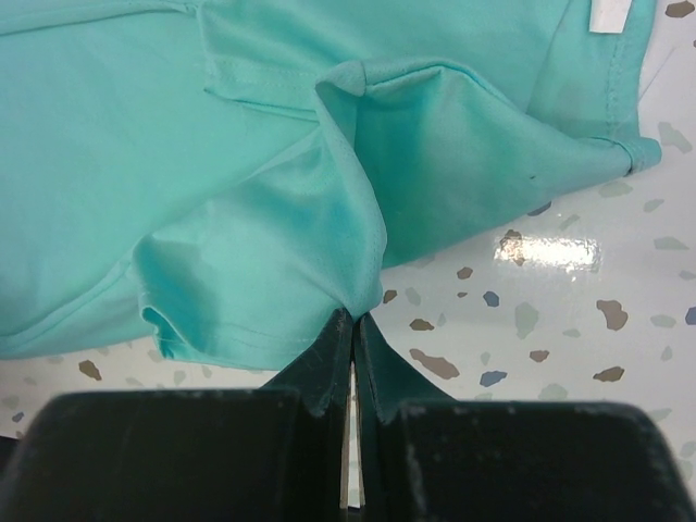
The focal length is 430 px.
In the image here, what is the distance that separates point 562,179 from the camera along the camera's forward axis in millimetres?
189

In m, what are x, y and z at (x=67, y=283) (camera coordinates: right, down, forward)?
(-0.193, 0.010, 0.283)

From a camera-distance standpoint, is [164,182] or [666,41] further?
[164,182]

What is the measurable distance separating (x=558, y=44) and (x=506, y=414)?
8.14 inches

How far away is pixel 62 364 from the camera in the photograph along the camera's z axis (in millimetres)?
319

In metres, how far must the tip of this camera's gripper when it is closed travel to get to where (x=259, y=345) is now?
0.063

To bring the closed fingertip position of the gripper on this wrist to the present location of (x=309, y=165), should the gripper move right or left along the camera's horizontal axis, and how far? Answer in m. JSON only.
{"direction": "left", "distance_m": 0.021}

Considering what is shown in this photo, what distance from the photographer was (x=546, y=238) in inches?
8.53

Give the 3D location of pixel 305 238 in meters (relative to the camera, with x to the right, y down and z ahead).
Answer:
(-0.020, -0.011, 0.169)

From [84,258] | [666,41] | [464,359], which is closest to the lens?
[666,41]

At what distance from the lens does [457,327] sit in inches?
9.54

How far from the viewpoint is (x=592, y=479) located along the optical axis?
2.9 cm

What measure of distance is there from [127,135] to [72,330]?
14.3 cm

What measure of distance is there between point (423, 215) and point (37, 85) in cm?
23.8

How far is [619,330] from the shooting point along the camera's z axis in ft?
0.732

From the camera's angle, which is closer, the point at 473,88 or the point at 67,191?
the point at 473,88

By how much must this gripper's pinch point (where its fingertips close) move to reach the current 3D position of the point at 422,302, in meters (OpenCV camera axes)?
(0.039, 0.002, 0.093)

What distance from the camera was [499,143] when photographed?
19.0 centimetres

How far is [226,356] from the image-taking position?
0.198 meters

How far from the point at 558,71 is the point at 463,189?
66 millimetres

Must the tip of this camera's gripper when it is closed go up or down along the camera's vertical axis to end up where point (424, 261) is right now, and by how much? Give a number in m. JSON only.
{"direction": "up", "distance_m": 0.021}

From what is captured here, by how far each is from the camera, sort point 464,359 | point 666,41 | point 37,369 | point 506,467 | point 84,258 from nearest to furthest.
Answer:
1. point 506,467
2. point 666,41
3. point 464,359
4. point 84,258
5. point 37,369

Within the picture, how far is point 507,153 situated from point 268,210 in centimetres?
10.9

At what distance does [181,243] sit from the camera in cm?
20.3

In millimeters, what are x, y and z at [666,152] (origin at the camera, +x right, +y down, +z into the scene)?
(142, -53, 193)

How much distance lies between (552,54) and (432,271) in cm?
11.7
